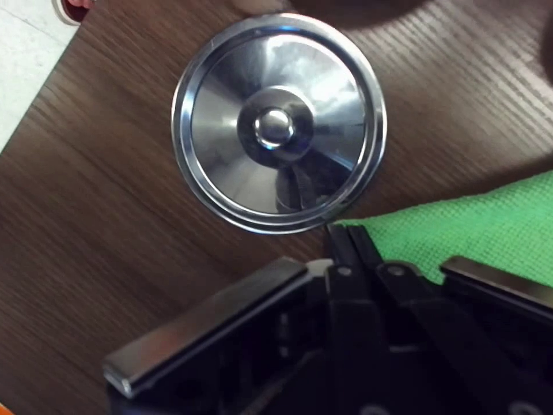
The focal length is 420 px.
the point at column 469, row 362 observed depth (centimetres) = 8.6
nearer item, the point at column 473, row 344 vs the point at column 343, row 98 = point at column 473, row 344
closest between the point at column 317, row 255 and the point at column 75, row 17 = point at column 317, row 255
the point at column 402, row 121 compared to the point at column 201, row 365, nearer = point at column 201, row 365
